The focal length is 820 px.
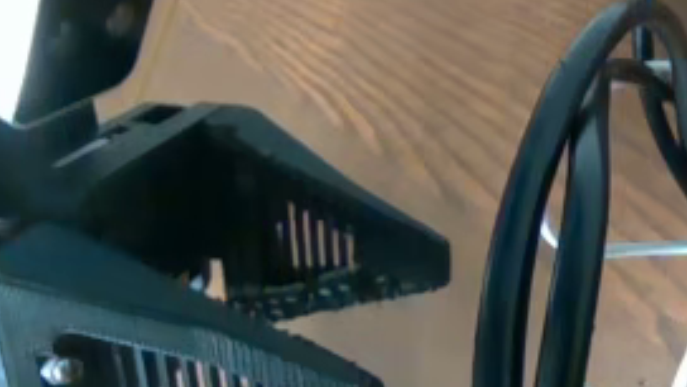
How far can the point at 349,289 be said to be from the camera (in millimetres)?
242

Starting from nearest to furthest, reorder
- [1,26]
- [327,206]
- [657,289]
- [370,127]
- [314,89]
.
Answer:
[1,26], [327,206], [657,289], [370,127], [314,89]

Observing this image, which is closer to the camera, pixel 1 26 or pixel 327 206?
pixel 1 26

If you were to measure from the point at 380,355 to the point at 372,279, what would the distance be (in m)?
0.26

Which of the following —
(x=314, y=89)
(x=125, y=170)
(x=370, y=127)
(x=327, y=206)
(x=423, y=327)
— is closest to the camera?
(x=125, y=170)

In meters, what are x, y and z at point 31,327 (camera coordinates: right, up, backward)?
(-0.059, -0.026, -0.172)

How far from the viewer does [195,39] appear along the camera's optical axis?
0.88 m

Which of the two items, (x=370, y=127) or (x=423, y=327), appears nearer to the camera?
(x=423, y=327)

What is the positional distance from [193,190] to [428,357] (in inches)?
9.21

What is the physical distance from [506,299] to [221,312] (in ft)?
0.31

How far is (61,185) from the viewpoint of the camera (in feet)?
0.67

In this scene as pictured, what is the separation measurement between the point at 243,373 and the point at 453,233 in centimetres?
28.9

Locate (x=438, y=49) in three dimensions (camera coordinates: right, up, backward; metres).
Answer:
(0.059, 0.088, -0.501)

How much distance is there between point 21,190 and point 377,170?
340mm

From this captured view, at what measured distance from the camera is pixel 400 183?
503 millimetres

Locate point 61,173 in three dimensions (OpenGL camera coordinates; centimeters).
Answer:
(-6.5, 0.5, -20.9)

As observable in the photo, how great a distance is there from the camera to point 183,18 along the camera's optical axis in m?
0.93

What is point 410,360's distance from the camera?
0.45 m

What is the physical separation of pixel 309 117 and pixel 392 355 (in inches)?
8.71

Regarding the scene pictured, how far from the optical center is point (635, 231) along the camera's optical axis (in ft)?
1.11

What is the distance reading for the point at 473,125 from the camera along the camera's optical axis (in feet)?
1.49

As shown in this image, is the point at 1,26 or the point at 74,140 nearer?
the point at 1,26

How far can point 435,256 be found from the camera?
226 mm
